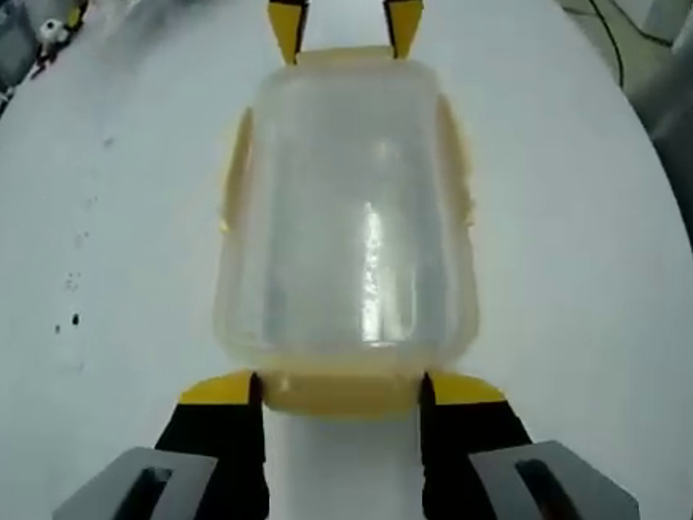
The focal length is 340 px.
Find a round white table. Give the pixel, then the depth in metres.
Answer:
(94, 230), 0.278 metres

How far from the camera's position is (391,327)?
18.7 centimetres

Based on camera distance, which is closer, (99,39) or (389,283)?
(389,283)

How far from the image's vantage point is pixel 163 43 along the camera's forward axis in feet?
1.215

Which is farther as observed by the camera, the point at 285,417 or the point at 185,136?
the point at 185,136

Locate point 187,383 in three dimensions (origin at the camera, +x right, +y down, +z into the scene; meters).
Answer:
(-0.118, 0.096, 0.223)

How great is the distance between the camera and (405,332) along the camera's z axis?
18.6cm

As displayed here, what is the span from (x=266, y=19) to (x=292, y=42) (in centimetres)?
25.5

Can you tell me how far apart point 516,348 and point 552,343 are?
28 mm

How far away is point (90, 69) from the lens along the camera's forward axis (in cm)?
39.6

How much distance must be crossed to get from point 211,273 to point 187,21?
0.421 meters

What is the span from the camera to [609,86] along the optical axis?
0.257 m

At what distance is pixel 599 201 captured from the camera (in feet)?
0.736

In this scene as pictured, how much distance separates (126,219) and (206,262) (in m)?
0.111

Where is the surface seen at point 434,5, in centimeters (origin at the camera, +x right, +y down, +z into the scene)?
(11.2, -31.0, 32.2)

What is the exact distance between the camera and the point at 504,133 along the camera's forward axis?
0.835 feet

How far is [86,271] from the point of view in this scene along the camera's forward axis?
0.264 m

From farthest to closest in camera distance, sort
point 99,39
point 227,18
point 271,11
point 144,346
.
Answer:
point 99,39
point 227,18
point 144,346
point 271,11
